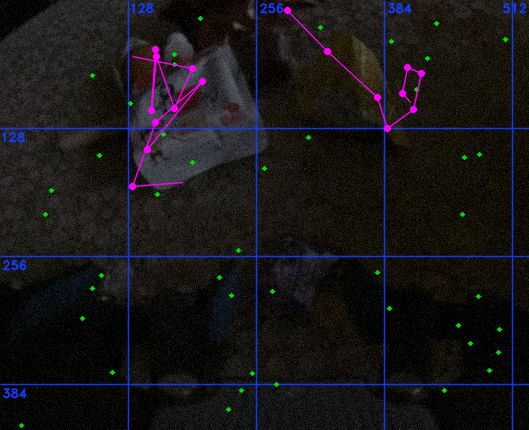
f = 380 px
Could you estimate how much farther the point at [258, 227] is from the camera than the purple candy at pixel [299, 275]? The range offset of the point at [258, 227] beyond the purple candy at pixel [299, 275] is 28 millimeters.
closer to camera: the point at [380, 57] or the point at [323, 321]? From the camera's viewpoint, the closer of the point at [380, 57] and the point at [323, 321] is the point at [323, 321].
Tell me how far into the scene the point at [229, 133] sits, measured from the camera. As far as I can tell, the point at [229, 133] is 192 millimeters from the camera.
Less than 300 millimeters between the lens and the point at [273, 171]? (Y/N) Y
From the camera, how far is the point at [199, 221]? The scene depth at the point at [199, 221] is 200 millimeters.
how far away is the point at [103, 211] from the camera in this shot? The distance between the lens and the point at [103, 211] is 218 millimeters.
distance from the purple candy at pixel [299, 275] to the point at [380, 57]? A string stretched from the purple candy at pixel [299, 275] to the point at [380, 57] would measure 155 millimeters.
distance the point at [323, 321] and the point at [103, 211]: The direct distance between the point at [323, 321] and the point at [103, 211] works out to 141 millimeters.
